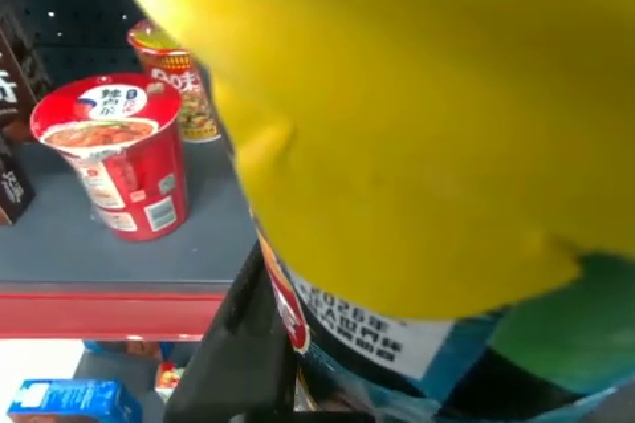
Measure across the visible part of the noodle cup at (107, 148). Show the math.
Physical span ≈ 11.6 cm
Opposite edges: (104, 75), (112, 229)
Span in pixels = √((112 − 104)² + (229 − 75)²) = 154 px
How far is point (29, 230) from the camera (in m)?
0.353
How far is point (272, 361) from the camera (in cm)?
7.4
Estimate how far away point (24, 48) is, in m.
0.388
